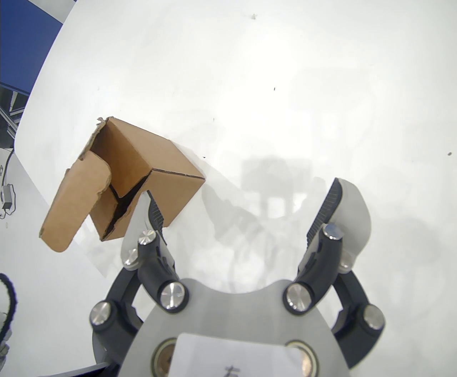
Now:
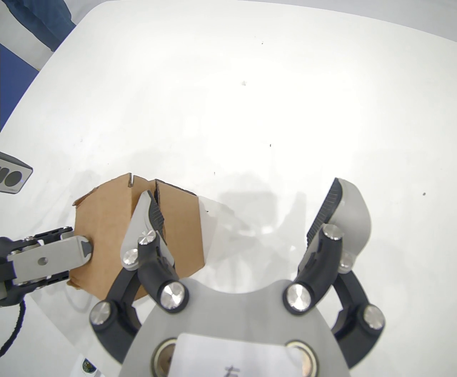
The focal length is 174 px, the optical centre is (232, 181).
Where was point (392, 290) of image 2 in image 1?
[383, 251]
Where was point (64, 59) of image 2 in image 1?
[83, 9]
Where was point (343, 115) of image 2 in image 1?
[367, 51]
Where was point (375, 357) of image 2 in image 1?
hidden
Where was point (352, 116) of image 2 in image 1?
[378, 53]
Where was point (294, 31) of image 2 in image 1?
out of view
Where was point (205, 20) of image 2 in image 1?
out of view
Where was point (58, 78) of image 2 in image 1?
[77, 29]
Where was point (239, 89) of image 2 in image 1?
[248, 23]
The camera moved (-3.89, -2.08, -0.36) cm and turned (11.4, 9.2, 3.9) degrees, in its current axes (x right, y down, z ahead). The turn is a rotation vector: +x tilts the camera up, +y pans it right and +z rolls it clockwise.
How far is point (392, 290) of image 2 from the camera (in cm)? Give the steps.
In image 1: (383, 251)
Lens distortion: too large to triangulate
Estimated depth ≈ 15.3 cm
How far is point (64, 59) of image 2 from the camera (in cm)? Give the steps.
In image 1: (83, 9)
Lens distortion: too large to triangulate
Estimated depth ≈ 36.1 cm
